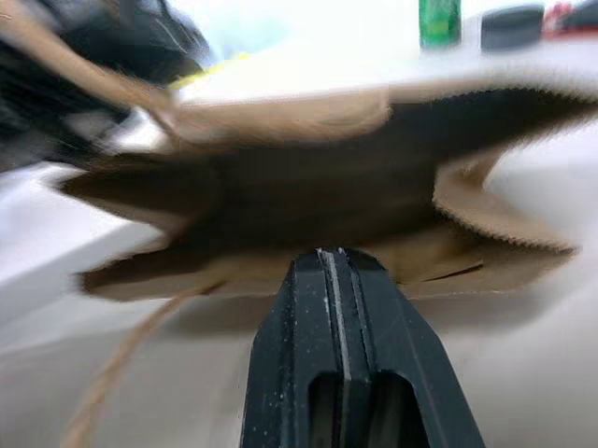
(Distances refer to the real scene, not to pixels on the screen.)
Prompt: I'm wondering how far point 369,429 is from point 268,337. Round it. Answer in a sentence.
Response: The vector from point 268,337 to point 369,429 has a length of 2 cm.

Prompt: I'd like the distance from the camera to point 439,381. Round it. Answer in a sentence.
Response: Measured from the camera, point 439,381 is 6 cm away.

Prompt: Estimate how far point 300,321 lies from point 405,375 in the physical scene. Round it. Tell me briefly.
Response: Straight-line distance, point 405,375 to point 300,321: 2 cm.

Prompt: What depth does the camera see point 403,321 at? Round it. Answer in a sentence.
Response: The camera is separated from point 403,321 by 7 cm.

Prompt: Range to point 405,375? Round it. Answer in a sentence.
Response: The camera is separated from point 405,375 by 6 cm.

Prompt: Along the viewing direction, how far away is point 268,337? Round it. Answer in a sentence.
Response: The depth at point 268,337 is 7 cm.

Prompt: what depth is point 369,429 at
Round it. Answer in a sentence.
Response: Point 369,429 sits 6 cm from the camera.

Prompt: Is point 300,321 nearer than 2.8 cm to the camera or not?
Response: No

